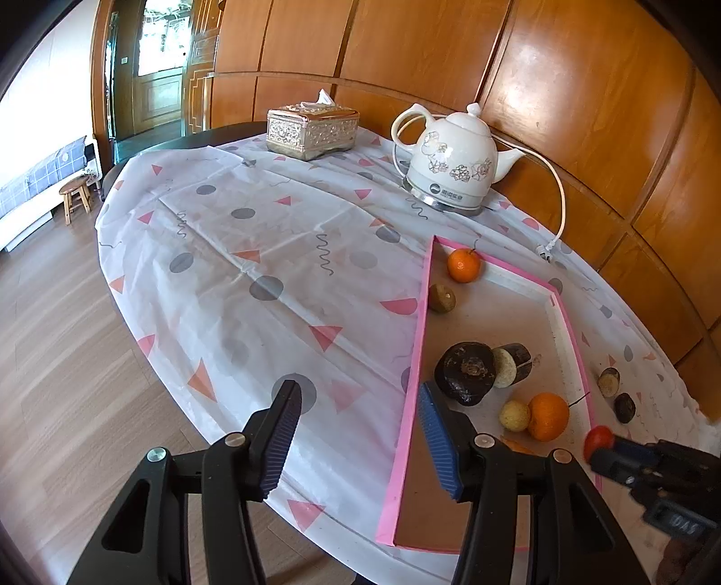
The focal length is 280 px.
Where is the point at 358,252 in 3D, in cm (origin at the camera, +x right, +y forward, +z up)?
(0.0, 29.8, 6.7)

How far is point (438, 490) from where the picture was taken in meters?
0.150

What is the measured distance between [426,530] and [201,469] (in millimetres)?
143

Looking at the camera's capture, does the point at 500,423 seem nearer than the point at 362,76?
Yes

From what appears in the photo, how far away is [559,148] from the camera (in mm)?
352

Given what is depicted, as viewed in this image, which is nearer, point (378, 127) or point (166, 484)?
point (166, 484)

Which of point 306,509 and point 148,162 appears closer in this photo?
point 306,509

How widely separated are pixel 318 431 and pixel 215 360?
0.095 metres

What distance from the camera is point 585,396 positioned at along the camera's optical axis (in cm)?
19.4

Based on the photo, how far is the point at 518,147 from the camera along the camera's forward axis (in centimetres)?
40.4

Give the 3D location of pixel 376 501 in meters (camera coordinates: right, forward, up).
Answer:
(0.012, 0.147, -0.121)

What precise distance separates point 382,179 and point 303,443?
0.443 m

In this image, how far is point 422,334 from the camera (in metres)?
0.197

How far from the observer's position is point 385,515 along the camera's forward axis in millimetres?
128

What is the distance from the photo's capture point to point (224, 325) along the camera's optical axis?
202 millimetres

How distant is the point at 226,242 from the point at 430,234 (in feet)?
0.830

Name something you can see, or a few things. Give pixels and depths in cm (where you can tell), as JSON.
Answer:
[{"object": "white kettle", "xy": [453, 158], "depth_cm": 36.2}, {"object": "tissue box", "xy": [311, 128], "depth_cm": 41.8}, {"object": "tomato", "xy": [598, 440]}]

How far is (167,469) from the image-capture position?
0.056 meters
